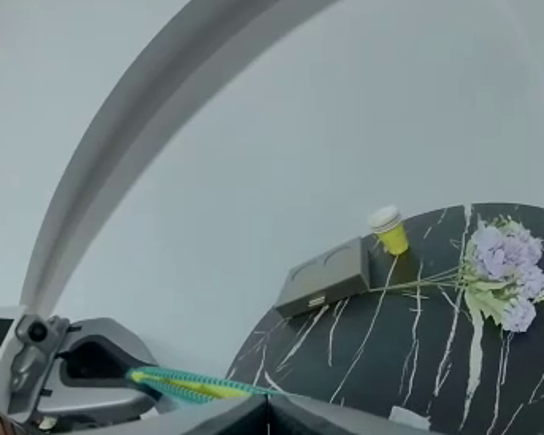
Work out how far the zipper at pixel (183,384) is from the camera's viewpoint. Measure in centimeters.
11.4
Does the gap between the lens and pixel (224,277) exceed 48 cm?
Yep.
how far is it the zipper at pixel (183,384) to pixel (413,162)
Measure in centimeters.
74.8
